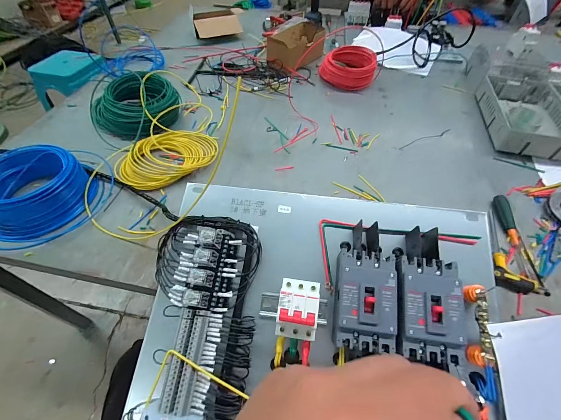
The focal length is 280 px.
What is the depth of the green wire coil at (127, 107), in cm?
74.0
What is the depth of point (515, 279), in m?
0.458
